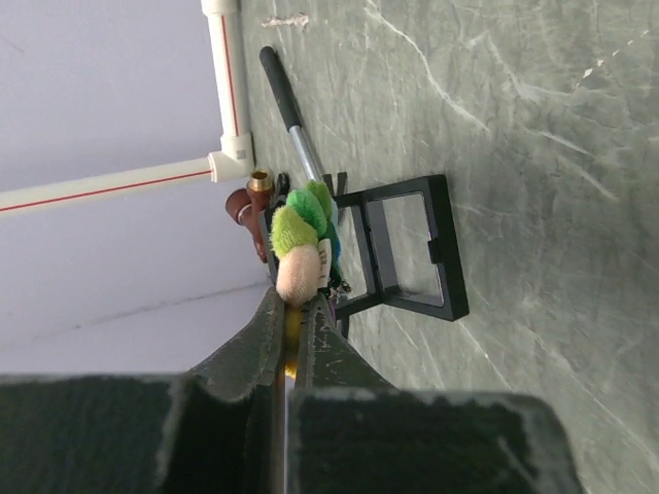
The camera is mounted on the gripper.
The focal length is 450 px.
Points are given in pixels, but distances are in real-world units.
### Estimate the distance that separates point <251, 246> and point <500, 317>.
44.0cm

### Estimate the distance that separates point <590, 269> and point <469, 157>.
6.7cm

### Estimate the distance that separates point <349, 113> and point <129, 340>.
38.9cm

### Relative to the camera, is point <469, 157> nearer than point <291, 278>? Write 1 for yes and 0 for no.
0

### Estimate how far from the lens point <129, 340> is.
51.1cm

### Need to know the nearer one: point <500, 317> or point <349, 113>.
point <500, 317>

